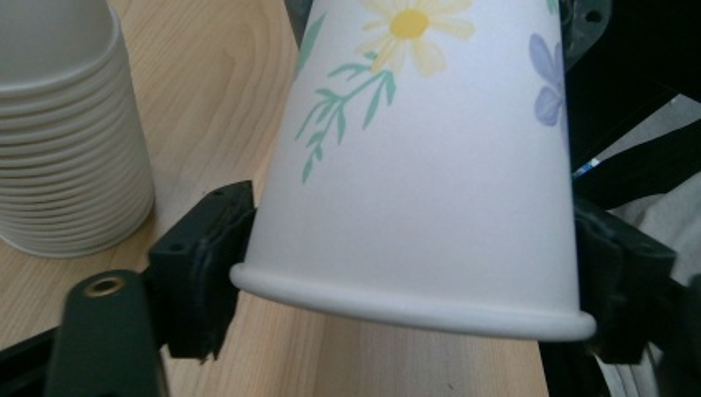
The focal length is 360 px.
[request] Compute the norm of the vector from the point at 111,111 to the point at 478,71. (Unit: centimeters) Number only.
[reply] 13.4
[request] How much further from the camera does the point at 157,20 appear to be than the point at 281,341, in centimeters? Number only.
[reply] 11.6
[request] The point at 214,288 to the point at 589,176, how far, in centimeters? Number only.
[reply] 39.8
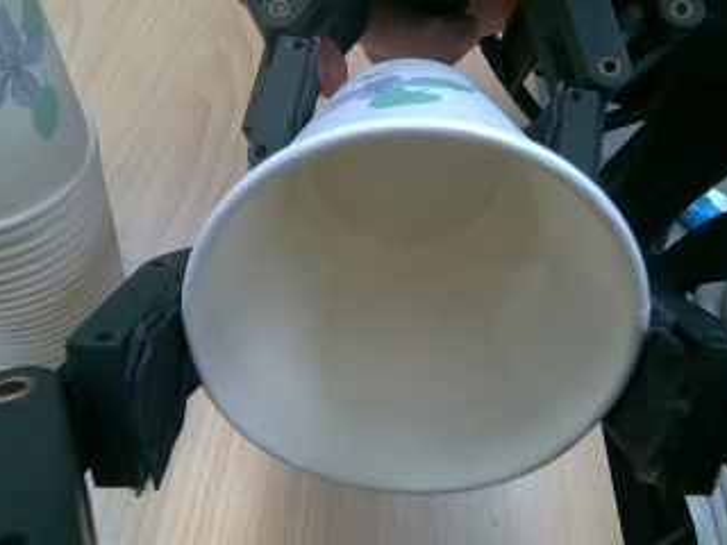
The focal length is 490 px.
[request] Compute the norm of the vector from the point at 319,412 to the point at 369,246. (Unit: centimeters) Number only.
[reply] 5.7
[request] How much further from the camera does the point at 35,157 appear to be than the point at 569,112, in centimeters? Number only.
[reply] 3.0
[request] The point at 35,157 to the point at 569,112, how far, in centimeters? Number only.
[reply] 13.0
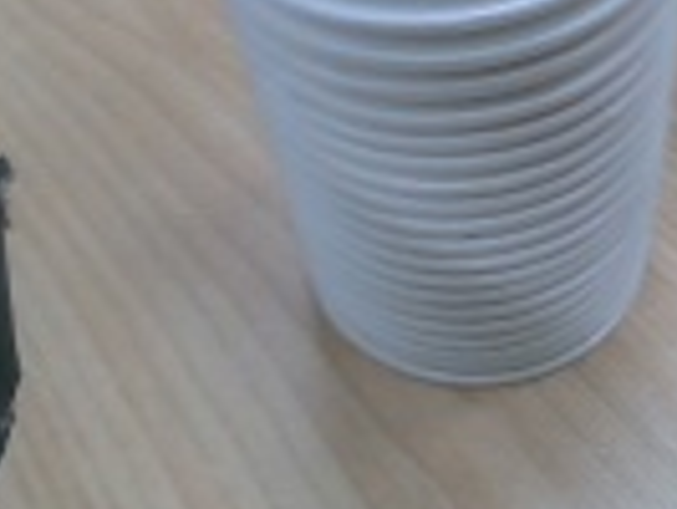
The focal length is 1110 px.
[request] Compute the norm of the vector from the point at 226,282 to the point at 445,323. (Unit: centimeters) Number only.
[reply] 6.0
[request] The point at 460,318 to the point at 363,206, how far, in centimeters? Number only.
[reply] 3.3
